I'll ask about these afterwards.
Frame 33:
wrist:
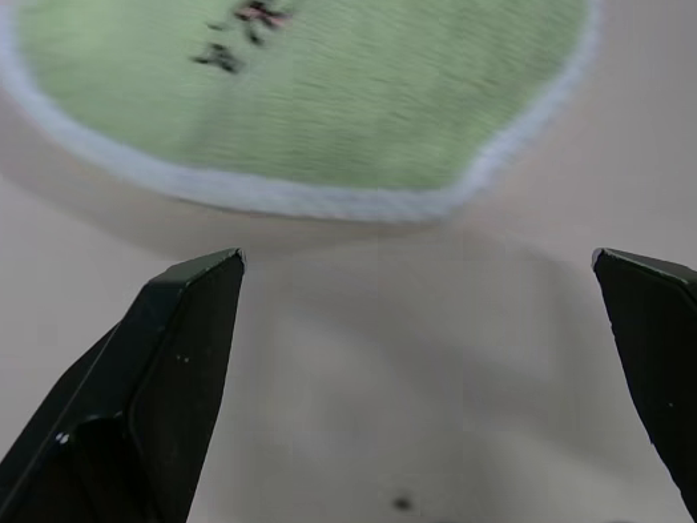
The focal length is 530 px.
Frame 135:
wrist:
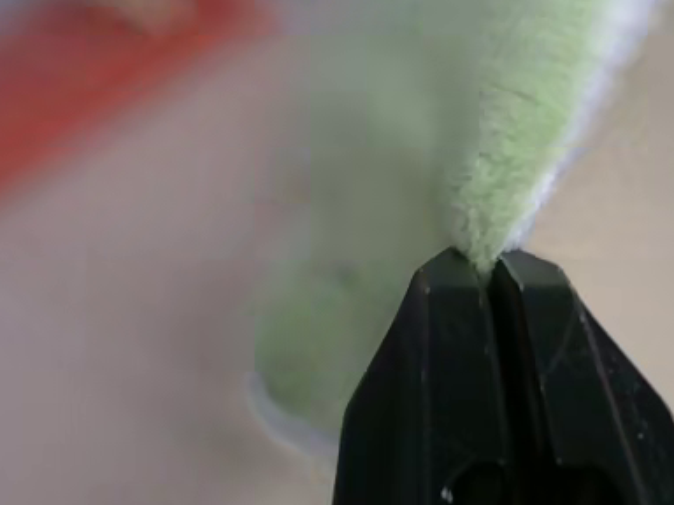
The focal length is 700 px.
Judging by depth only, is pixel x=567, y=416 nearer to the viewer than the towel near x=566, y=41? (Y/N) Y.
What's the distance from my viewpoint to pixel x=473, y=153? About 90 millimeters.
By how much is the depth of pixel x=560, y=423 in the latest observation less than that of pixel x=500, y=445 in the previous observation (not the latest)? 50 millimeters.
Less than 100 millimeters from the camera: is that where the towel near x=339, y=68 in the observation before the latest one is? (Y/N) N.
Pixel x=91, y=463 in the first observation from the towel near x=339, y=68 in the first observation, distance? About 125 millimeters.
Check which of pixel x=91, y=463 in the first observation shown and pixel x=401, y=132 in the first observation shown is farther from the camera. Pixel x=401, y=132 in the first observation shown.
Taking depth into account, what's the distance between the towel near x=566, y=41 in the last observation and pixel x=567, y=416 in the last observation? About 58 millimeters.
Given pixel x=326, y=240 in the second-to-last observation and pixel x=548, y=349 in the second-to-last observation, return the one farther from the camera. Pixel x=326, y=240 in the second-to-last observation.
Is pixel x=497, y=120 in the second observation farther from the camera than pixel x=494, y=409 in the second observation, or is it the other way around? Pixel x=497, y=120 in the second observation.
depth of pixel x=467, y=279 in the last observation About 80 millimeters.
